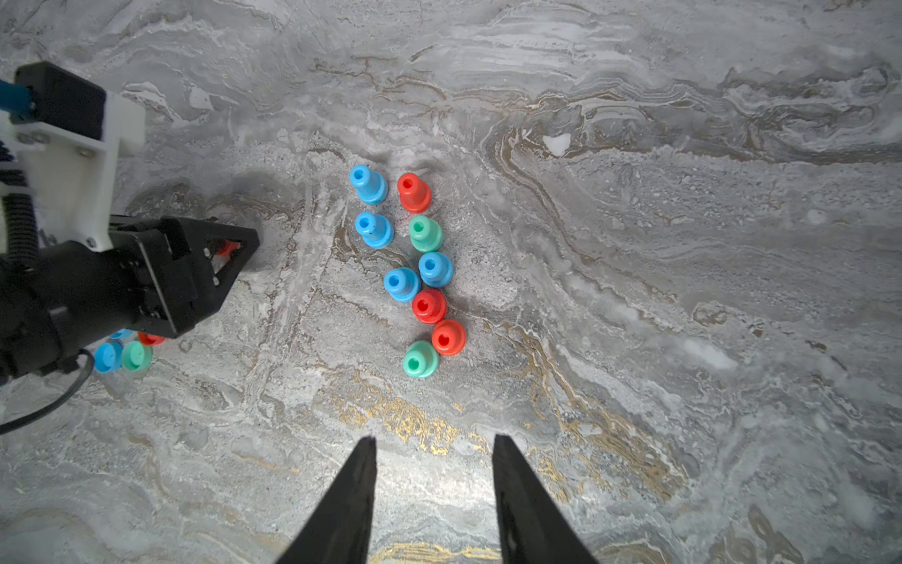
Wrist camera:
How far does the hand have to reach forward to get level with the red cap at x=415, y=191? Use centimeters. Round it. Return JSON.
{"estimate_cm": 18}
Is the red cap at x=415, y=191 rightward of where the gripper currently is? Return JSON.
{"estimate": false}
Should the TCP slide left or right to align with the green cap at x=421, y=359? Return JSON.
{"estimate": "left"}
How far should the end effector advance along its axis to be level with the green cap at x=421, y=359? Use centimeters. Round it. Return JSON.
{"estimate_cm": 11}
